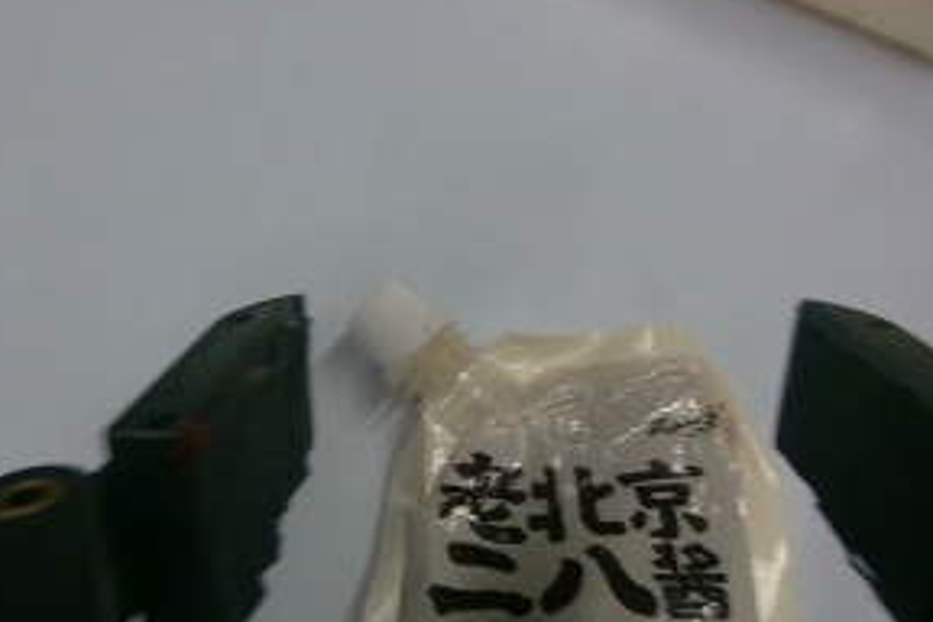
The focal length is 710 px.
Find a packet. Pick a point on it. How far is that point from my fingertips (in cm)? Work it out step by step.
Where the fingertips would meet: at (542, 367), depth ≈ 11.4 cm
Packet: at (581, 575), depth ≈ 14.0 cm
Forward = object depth − fingertip depth = 14.0 − 11.4 = 2.6 cm
Right of the fingertips ≈ 1.0 cm
Down from the fingertips ≈ 4.3 cm
Distance = √(forward² + right² + down²) = √(2.6² + 1.0² + 4.3²) = 5.1 cm
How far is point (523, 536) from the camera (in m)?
0.144
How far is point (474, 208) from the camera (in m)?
0.204
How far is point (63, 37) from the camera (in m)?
0.232
